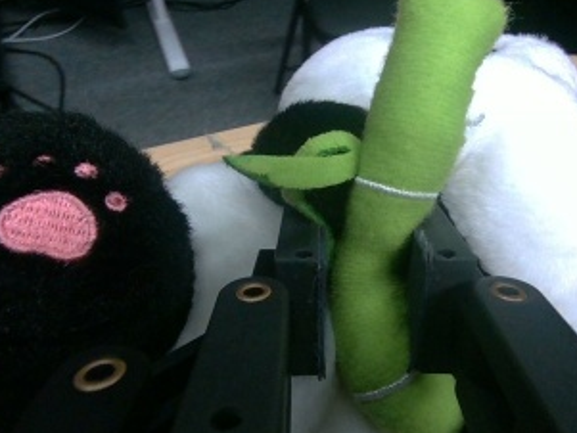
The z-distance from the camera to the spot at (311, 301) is 7.5 centimeters.
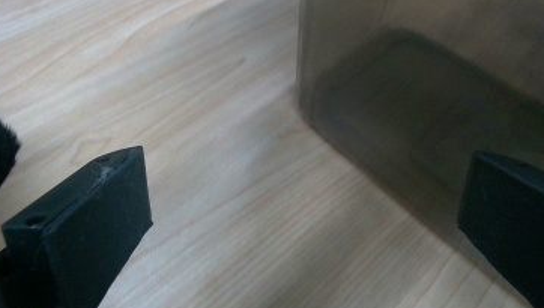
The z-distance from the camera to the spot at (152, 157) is 16.4 centimeters.
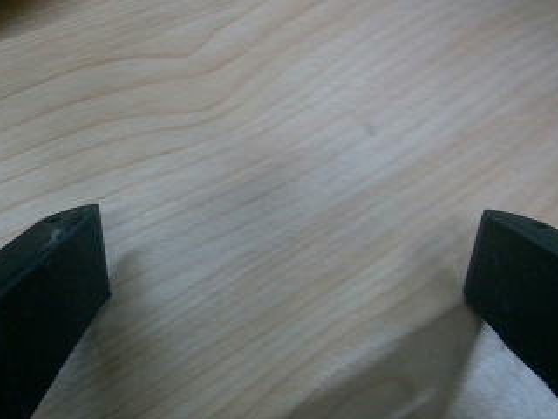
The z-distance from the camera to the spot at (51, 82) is 12.1 centimeters.
